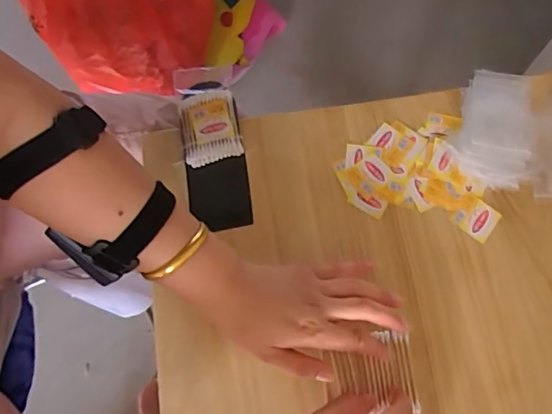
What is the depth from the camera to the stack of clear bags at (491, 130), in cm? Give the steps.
Edge pixels: (491, 71), (491, 189)
Physical size across the view ≈ 13.0 cm
Apparent size = 189 - 71 = 118 px
Focal length ≈ 470 px
Depth = focal length * physical size / apparent size = 470 * 13.0 / 118 = 51.8 cm
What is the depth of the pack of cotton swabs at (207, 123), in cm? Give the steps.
Edge pixels: (202, 89), (216, 162)
Physical size across the view ≈ 7.9 cm
Apparent size = sqrt((216 - 202)^2 + (162 - 89)^2) = 74 px
Depth = focal length * physical size / apparent size = 470 * 7.9 / 74 = 50.2 cm
